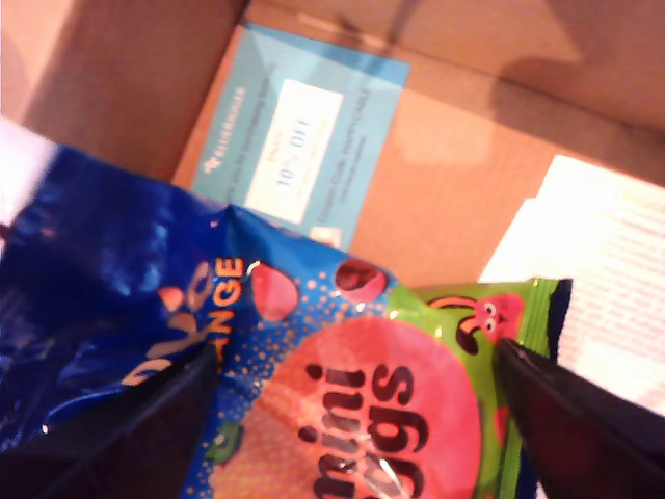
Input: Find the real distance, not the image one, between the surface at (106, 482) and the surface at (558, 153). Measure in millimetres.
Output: 143 mm
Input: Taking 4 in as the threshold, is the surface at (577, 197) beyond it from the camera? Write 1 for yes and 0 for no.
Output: 1
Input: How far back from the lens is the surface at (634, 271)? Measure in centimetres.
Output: 14.0 cm
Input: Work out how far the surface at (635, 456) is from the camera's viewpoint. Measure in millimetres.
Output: 78 mm
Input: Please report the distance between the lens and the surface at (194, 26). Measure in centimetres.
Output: 14.3 cm
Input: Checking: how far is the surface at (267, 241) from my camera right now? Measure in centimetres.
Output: 12.6 cm
